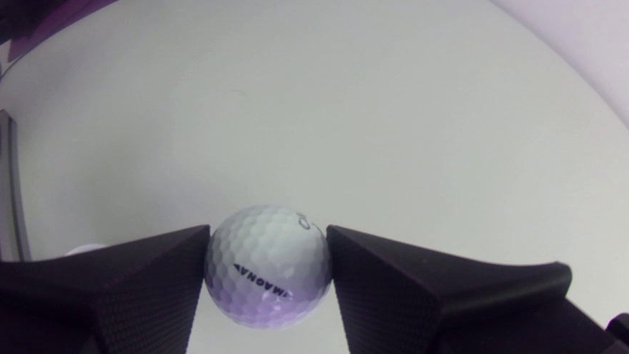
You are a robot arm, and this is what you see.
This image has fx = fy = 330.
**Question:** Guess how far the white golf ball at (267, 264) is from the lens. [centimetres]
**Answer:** Somewhere near 11.6 cm.

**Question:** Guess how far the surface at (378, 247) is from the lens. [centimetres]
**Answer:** Depth: 9.5 cm.

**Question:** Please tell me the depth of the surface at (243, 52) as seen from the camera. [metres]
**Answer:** Somewhere near 0.418 m.

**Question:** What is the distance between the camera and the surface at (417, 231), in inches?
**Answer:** The surface at (417, 231) sits about 12.0 in away.

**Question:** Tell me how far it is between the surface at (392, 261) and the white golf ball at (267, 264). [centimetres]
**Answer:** Looks like 5.1 cm.

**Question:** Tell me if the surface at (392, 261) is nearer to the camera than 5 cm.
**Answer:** No

